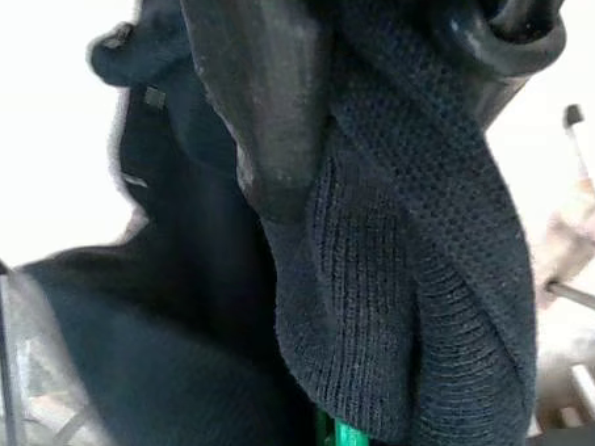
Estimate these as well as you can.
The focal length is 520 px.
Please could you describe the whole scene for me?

A black gripper at the top of the photo is close against dark navy, knitted fabric with ribbed texture, which fills much of the view. More dark fabric is blurred on the left, and a bit of bright green shows at the bottom. The background is pale and overexposed, with some blurry rods or bars at the sides.

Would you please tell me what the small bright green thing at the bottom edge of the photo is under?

The bright green thing is under the dark knitted fabric.

How far back from the lens is the point at (x=417, y=320)?

roughly 6.9 cm

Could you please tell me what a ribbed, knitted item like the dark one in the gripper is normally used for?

Wearing, as clothing

